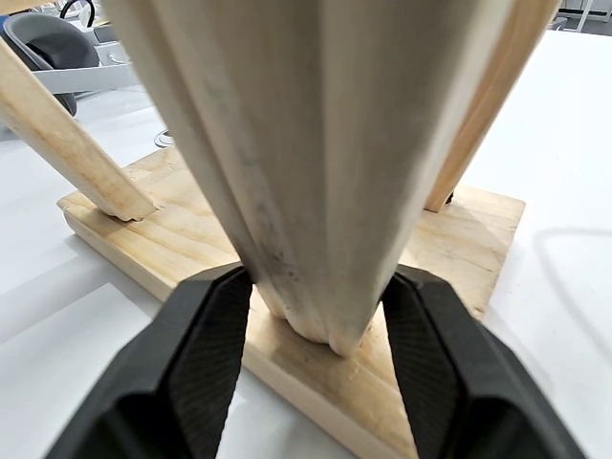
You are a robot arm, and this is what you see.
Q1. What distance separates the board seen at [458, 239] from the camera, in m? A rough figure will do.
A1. approximately 0.15 metres

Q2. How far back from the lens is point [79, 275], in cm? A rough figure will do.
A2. approximately 17 centimetres

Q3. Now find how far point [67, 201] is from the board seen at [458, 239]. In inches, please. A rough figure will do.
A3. approximately 10 inches

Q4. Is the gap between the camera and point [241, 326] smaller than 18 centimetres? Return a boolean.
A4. true

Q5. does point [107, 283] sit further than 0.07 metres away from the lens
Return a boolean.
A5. true

